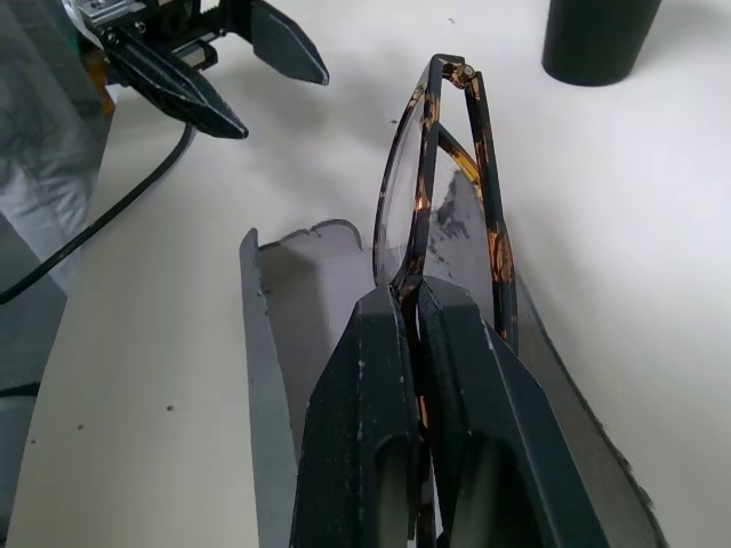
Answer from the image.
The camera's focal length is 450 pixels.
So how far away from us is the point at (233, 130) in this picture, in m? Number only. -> 0.186
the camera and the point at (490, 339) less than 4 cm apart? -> no
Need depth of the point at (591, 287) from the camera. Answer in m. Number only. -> 0.199
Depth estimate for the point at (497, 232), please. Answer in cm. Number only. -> 10.1
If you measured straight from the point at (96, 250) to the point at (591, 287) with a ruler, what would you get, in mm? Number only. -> 257
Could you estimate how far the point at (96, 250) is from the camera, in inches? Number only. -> 9.9
